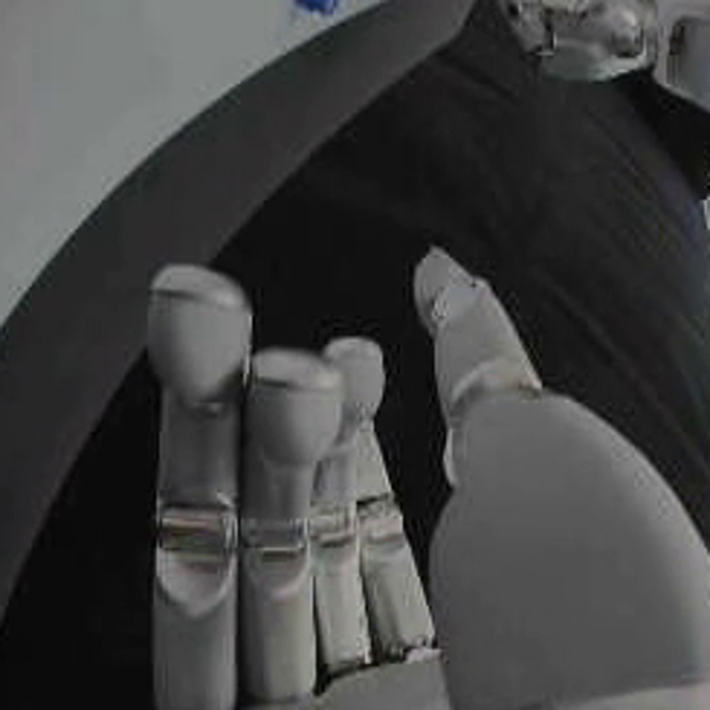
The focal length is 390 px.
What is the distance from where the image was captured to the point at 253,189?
350mm

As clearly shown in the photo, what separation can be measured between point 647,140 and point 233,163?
9.186 feet

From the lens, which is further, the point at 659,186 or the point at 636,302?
the point at 659,186

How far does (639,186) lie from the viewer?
1601 mm

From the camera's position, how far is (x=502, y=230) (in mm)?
1039

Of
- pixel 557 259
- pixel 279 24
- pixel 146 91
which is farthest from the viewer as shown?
pixel 557 259

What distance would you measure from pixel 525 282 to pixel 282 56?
90.1 cm

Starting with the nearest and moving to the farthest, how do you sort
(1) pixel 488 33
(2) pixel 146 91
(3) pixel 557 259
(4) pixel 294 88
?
(2) pixel 146 91 → (4) pixel 294 88 → (3) pixel 557 259 → (1) pixel 488 33

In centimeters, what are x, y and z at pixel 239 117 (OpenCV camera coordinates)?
(-8.3, -13.1, 25.4)

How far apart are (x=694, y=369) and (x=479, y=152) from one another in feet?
3.689

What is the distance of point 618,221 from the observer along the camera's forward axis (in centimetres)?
134.6

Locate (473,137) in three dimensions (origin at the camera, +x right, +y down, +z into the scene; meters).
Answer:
(0.356, -0.572, 1.166)

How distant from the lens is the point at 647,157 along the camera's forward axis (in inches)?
72.77

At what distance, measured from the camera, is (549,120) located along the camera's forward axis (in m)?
1.436

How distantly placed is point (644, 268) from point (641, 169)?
0.788 meters

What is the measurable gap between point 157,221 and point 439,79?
127.6 cm

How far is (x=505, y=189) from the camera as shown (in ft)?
3.670

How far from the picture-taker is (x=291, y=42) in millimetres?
240

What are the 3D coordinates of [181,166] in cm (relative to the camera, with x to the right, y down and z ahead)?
(-10.8, -9.4, 22.7)

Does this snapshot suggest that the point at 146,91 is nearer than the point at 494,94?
Yes

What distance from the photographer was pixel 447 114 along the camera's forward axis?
1.161 meters

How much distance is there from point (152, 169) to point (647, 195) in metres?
2.207

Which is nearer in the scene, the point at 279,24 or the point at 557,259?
the point at 279,24
